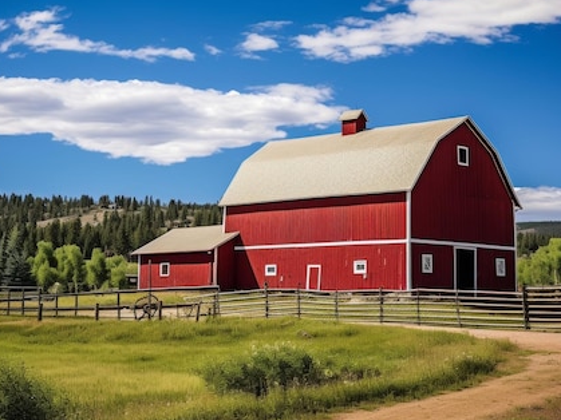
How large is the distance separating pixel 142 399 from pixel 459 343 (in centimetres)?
990

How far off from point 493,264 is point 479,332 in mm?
18812

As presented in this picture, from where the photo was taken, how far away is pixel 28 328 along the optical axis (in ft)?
108

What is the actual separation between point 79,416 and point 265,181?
3641 centimetres

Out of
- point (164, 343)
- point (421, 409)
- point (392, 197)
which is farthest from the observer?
point (392, 197)

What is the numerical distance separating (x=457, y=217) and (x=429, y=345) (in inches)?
804

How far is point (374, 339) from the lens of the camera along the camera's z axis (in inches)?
994

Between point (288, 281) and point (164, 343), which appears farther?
point (288, 281)

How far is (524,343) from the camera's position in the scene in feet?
70.8

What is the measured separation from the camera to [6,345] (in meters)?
28.9

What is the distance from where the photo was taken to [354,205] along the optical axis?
137ft

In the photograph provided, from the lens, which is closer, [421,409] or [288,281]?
[421,409]

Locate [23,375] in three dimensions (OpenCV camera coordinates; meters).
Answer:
(-3.85, 2.48, 12.04)

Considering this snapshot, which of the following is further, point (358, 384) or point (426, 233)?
point (426, 233)

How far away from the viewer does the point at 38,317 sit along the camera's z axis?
35.3 m

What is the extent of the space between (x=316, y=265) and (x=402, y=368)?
25.3 metres

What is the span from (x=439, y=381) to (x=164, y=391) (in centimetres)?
582

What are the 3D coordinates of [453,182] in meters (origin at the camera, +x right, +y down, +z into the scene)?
(9.02, -1.43, 42.17)

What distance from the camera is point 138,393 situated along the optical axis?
55.4 ft

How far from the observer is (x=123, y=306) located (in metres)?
35.0

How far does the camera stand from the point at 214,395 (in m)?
15.8

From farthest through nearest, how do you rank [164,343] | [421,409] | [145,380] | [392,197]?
[392,197] > [164,343] > [145,380] > [421,409]

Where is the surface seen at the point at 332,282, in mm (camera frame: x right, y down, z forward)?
(2721, 3801, 42018)
